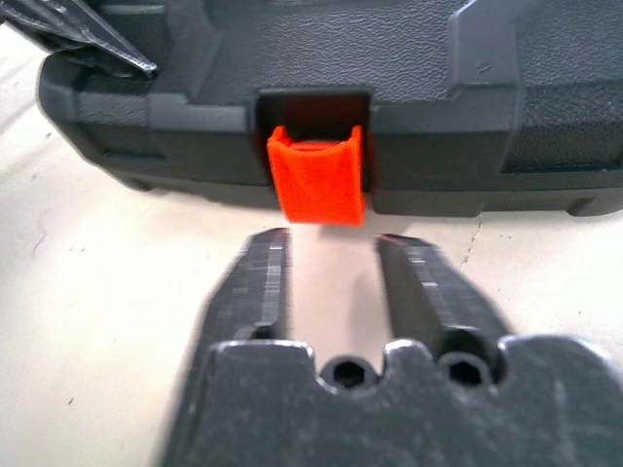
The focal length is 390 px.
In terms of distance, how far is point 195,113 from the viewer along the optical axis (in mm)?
119

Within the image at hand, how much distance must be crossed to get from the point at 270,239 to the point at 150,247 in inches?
3.70

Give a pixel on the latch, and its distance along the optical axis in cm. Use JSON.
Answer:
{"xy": [317, 180], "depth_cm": 11.5}

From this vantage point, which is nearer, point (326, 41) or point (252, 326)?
point (252, 326)

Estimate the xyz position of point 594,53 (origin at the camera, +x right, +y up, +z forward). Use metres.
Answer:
(0.074, 0.046, 0.098)

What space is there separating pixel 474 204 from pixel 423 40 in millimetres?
54

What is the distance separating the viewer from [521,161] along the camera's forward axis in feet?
0.351

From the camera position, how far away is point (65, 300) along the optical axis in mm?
164

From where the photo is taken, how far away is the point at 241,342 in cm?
6.1

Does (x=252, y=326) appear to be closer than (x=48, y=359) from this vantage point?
Yes

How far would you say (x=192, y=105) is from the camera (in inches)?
4.69

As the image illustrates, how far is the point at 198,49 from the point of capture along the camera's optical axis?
0.424 ft

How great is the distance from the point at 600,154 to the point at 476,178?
0.031 metres

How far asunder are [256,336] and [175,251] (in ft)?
0.359

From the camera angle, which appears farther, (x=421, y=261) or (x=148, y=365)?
(x=148, y=365)

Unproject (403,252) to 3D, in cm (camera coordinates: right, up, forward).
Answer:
(2.3, -0.5, 9.0)

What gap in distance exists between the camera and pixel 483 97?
0.097 metres

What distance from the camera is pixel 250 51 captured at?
12.2cm
